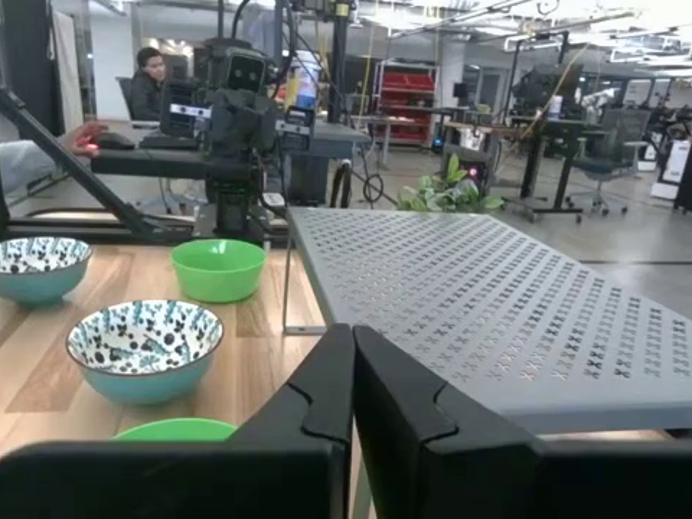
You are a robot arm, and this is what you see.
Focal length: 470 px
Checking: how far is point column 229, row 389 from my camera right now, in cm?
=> 39.5
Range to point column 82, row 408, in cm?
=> 34.8
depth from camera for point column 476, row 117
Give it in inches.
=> 177.7
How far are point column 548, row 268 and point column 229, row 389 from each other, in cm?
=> 27.3
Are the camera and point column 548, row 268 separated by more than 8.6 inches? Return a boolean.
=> True
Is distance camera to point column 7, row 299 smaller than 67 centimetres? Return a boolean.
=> True
